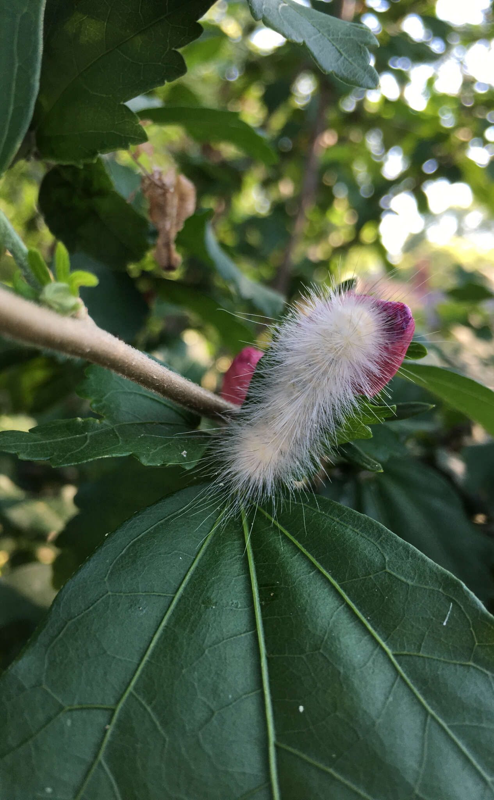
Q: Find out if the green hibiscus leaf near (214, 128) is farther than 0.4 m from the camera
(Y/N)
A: N.
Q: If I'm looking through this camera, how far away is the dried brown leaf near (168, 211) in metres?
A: 0.220
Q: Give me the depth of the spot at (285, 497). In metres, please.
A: 0.191
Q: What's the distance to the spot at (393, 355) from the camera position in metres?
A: 0.179
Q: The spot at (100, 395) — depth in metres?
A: 0.183
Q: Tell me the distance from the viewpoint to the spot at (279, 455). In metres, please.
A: 0.193
